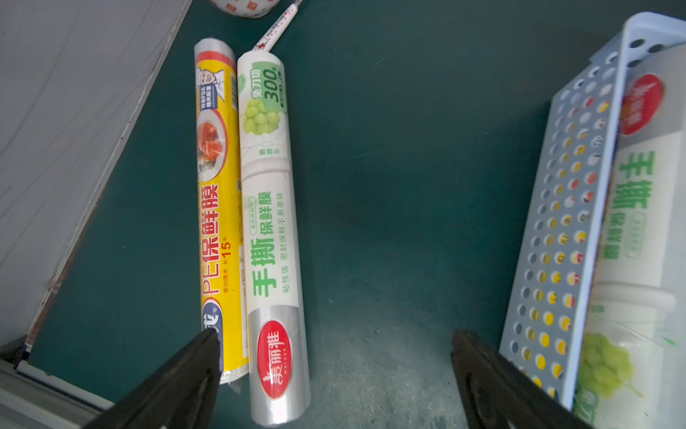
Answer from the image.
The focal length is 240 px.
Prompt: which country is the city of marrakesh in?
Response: marrakesh is in morocco.

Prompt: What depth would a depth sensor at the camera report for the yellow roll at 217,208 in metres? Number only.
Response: 0.213

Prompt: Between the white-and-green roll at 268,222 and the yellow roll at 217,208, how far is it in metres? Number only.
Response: 0.053

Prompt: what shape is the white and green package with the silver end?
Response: a long cylinder

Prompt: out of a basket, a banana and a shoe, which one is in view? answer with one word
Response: basket

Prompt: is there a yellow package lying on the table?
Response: yes, there's a long yellow package on the left side.

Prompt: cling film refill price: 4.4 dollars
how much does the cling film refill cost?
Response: 4.4 dollars

